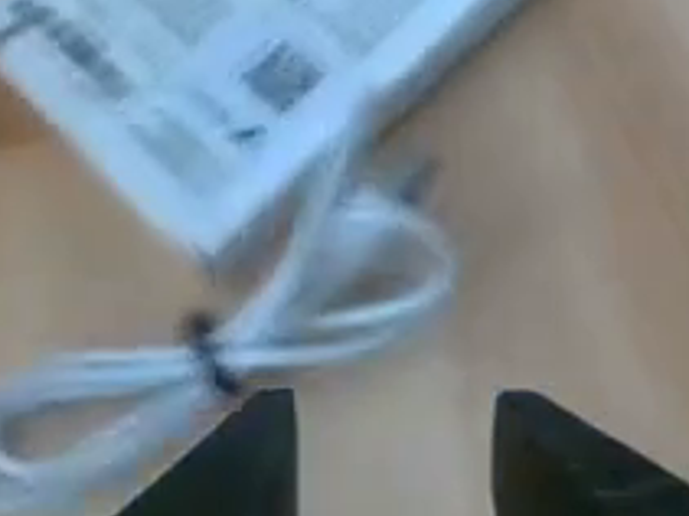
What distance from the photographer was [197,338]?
9.15 inches

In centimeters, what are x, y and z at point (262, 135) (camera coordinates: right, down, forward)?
(-1.9, -2.8, 23.8)

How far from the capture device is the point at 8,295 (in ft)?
0.792

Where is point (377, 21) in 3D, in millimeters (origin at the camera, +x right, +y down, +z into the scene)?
(7, -55, 246)

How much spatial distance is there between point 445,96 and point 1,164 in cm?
10.8

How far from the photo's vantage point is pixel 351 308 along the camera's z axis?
0.239 meters

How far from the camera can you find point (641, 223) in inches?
9.94

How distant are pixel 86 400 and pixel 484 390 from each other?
0.090m

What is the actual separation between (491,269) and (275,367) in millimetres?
56

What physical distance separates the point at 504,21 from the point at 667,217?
0.200 feet

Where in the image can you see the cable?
(197,360)

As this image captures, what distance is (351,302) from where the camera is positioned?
241 millimetres

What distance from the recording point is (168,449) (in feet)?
0.763

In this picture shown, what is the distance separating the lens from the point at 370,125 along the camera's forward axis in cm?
24.5

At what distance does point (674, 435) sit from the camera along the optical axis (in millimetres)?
239
